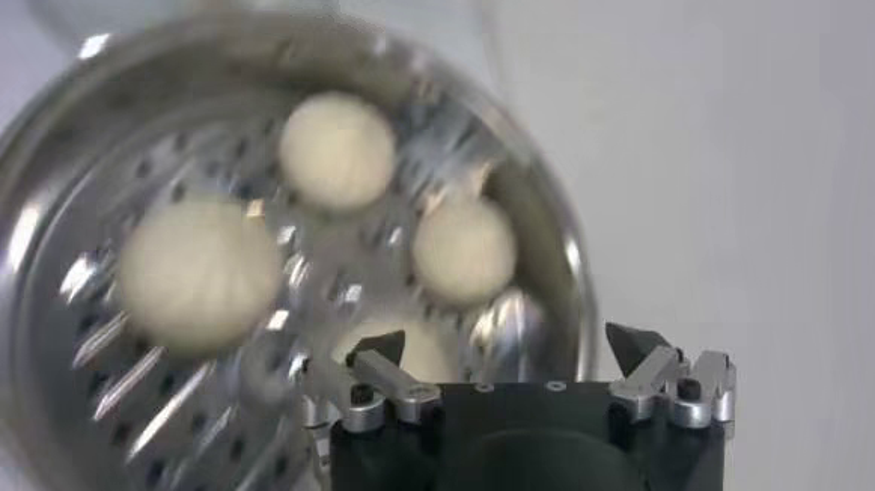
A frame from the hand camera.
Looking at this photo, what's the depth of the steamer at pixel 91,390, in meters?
Approximately 0.221 meters
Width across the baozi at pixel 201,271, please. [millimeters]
Approximately 69 millimeters
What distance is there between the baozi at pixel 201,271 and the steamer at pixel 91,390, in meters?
Approximately 0.070 meters
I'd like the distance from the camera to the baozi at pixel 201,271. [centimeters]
Approximately 22.8 centimeters
